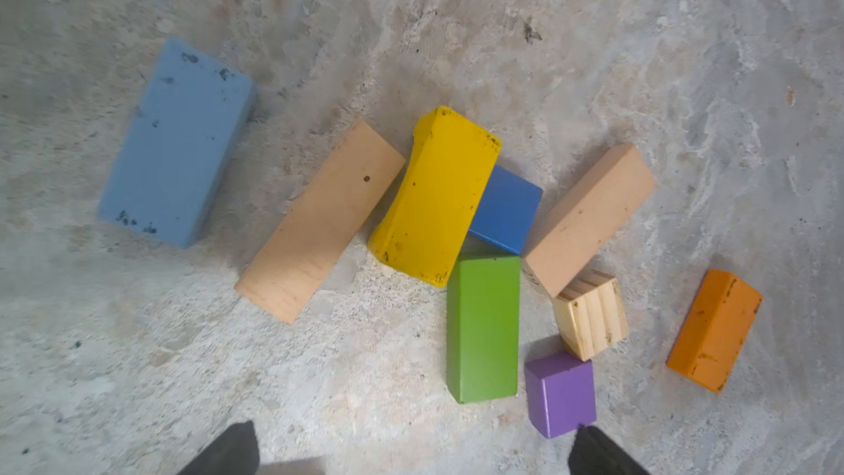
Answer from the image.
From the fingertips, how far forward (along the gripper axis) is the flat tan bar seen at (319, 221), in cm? about 7 cm
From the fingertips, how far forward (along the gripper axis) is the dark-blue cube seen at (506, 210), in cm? about 9 cm
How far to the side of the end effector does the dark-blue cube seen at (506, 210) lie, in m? right by 0.04 m
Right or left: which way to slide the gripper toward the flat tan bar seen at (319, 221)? left
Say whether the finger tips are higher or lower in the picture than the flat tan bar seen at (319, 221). lower
